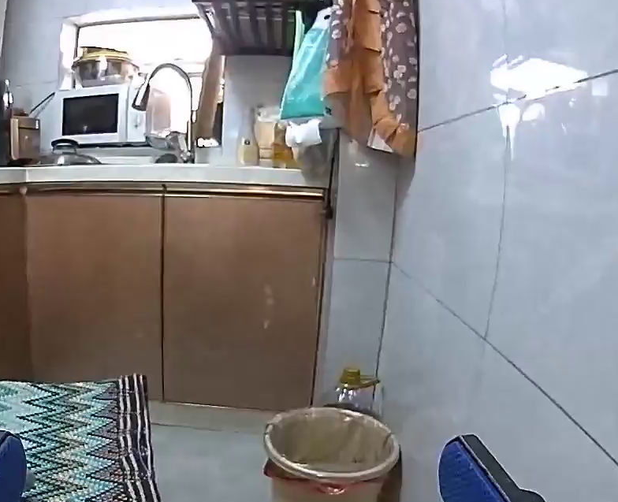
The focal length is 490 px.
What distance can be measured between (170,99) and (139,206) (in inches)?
25.71

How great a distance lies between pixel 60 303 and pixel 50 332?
0.107 meters

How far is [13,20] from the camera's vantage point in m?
1.695

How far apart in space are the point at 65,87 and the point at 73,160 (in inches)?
18.67

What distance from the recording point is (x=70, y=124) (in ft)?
5.761

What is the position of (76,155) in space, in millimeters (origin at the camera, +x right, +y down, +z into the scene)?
(-824, -361, 1594)

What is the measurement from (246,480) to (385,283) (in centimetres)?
62.6

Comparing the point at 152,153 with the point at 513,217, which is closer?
the point at 513,217

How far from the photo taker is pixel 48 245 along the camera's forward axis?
1306 mm

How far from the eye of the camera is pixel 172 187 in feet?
4.280

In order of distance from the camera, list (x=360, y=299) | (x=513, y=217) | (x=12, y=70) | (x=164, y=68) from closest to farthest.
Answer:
(x=513, y=217), (x=360, y=299), (x=164, y=68), (x=12, y=70)

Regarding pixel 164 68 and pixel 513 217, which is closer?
pixel 513 217

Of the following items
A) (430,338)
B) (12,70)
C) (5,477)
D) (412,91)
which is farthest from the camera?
(12,70)

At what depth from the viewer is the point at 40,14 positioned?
67.50 inches

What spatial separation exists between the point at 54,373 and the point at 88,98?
1098mm

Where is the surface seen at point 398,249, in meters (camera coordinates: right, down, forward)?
(0.205, -0.005, 1.101)

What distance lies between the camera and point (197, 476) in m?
1.159

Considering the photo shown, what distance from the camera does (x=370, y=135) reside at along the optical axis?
1.063 meters

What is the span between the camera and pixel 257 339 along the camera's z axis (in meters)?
1.380

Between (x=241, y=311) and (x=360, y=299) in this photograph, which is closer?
(x=360, y=299)

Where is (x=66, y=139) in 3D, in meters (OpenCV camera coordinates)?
(-0.885, -0.437, 1.622)

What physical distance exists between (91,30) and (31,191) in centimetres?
96.7

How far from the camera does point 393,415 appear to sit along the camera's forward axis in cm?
100.2
